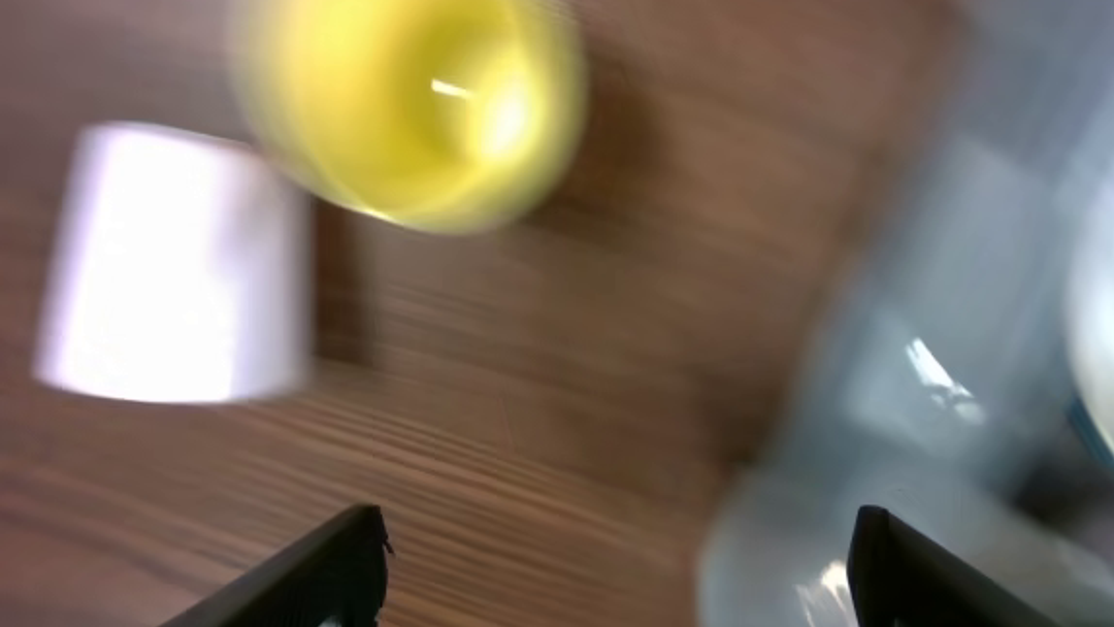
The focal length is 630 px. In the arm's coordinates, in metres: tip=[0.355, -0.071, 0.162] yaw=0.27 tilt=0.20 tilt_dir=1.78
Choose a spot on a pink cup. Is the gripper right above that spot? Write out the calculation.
Pink cup: at (175, 264)
Going straight down, the gripper lands at: (615, 288)
Offset right in the image ≈ -0.152 m
Offset up in the image ≈ 0.016 m
Image right, in the arm's axes = (cos(yaw), sin(yaw)) = (cos(0.27), sin(0.27)) = (0.964, 0.267)
Image up, in the arm's axes = (-sin(yaw), cos(yaw)) = (-0.267, 0.964)
Move = offset right × image right + offset up × image up = -0.152 × (0.964, 0.267) + 0.016 × (-0.267, 0.964) = (-0.151, -0.025) m
New position = tip + move = (0.355, -0.071) + (-0.151, -0.025) = (0.204, -0.096) m
Distance to move = √((-0.151)² + (-0.025)²) = 0.153 m
Lined up (within 0.02 m)? 0.153 ≥ 0.02, so no
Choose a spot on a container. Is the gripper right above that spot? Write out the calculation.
Container: at (913, 470)
Going straight down, the gripper lands at: (615, 288)
Offset right in the image ≈ 0.137 m
Offset up in the image ≈ -0.085 m
Image right, in the arm's axes = (cos(yaw), sin(yaw)) = (cos(0.27), sin(0.27)) = (0.964, 0.267)
Image up, in the arm's axes = (-sin(yaw), cos(yaw)) = (-0.267, 0.964)
Move = offset right × image right + offset up × image up = 0.137 × (0.964, 0.267) + (-0.085) × (-0.267, 0.964) = (0.155, -0.045) m
New position = tip + move = (0.355, -0.071) + (0.155, -0.045) = (0.510, -0.116) m
Distance to move = √(0.155² + (-0.045)²) = 0.161 m
Lined up (within 0.02 m)? 0.161 ≥ 0.02, so no
